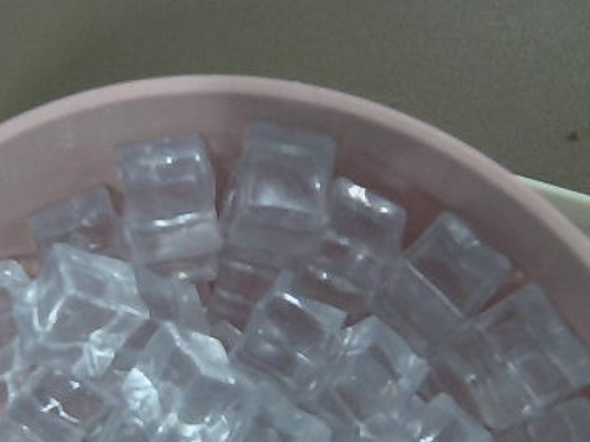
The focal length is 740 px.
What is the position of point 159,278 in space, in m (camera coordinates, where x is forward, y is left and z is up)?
(0.182, 0.033, -0.014)

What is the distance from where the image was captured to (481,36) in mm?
243

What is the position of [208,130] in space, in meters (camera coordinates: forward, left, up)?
(0.161, 0.019, 0.020)

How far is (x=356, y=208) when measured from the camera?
0.17 m

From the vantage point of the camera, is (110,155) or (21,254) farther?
(21,254)

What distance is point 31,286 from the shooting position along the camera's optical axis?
0.18 m

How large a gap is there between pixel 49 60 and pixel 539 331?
0.19 meters

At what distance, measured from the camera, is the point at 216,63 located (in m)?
0.25

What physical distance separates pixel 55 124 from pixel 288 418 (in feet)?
0.29

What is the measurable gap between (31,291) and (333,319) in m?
0.07

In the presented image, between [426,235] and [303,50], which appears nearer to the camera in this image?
[426,235]

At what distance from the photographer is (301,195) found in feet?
0.53

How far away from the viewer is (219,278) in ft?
0.61

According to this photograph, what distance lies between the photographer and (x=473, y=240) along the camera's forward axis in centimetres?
16.9

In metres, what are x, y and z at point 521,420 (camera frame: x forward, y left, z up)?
(0.167, -0.050, -0.044)

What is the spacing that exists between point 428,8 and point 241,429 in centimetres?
14.8

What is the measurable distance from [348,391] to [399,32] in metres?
0.12

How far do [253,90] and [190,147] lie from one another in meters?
0.03

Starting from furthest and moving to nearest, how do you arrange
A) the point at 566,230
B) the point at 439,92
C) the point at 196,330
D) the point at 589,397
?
the point at 439,92 → the point at 196,330 → the point at 589,397 → the point at 566,230

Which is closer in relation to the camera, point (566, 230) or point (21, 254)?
point (566, 230)

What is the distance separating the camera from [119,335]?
17.7 cm

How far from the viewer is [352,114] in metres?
0.15

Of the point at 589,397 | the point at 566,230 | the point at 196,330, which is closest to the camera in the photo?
the point at 566,230
